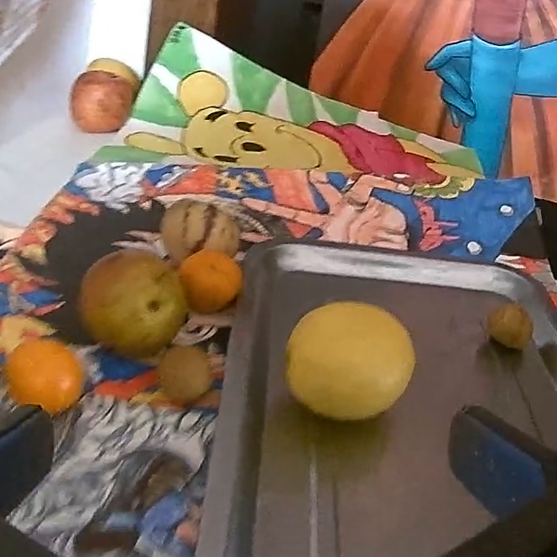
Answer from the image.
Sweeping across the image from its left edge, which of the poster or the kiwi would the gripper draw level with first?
the kiwi

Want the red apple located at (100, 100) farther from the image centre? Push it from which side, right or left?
right

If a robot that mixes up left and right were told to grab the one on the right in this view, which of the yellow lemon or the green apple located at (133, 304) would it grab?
the green apple

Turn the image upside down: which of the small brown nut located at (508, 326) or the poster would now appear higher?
the small brown nut

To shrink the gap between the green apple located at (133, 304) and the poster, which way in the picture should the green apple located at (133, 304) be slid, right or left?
right

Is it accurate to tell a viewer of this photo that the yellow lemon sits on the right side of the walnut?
yes

